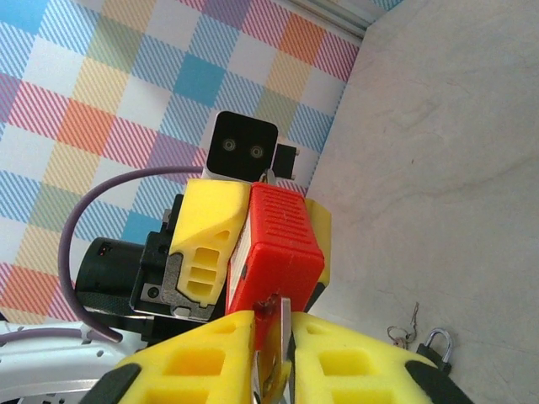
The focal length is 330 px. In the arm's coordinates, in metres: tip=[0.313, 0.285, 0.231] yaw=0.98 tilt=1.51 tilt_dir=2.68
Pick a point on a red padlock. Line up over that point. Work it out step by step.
Red padlock: at (282, 240)
Going straight down, the gripper lands at: (270, 327)
Gap right in the image ≈ 0.022 m
Gap up in the image ≈ 0.012 m
Image right, in the arm's axes = (cos(yaw), sin(yaw)) = (cos(0.98), sin(0.98)) = (0.557, 0.830)
Image up, in the arm's axes = (-sin(yaw), cos(yaw)) = (-0.830, 0.557)
Move = gap right × image right + gap up × image up = 0.022 × (0.557, 0.830) + 0.012 × (-0.830, 0.557) = (0.002, 0.025) m
Target = tip + move = (0.313, 0.285) + (0.002, 0.025) = (0.315, 0.310) m
Length of the move = √(0.002² + 0.025²) = 0.025 m
Lined up before moving (within 0.02 m)? 0.025 ≥ 0.02, so no
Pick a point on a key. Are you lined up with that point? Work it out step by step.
Key: at (278, 348)
Going straight down, the gripper lands at: (270, 327)
Gap right in the image ≈ 0.005 m
Gap up in the image ≈ -0.010 m
Image right, in the arm's axes = (cos(yaw), sin(yaw)) = (cos(0.98), sin(0.98)) = (0.557, 0.830)
Image up, in the arm's axes = (-sin(yaw), cos(yaw)) = (-0.830, 0.557)
Move = gap right × image right + gap up × image up = 0.005 × (0.557, 0.830) + (-0.010) × (-0.830, 0.557) = (0.011, -0.001) m
Target = tip + move = (0.313, 0.285) + (0.011, -0.001) = (0.324, 0.284) m
Length of the move = √(0.011² + (-0.001)²) = 0.011 m
Lined up (within 0.02 m)? 0.011 < 0.02, so yes
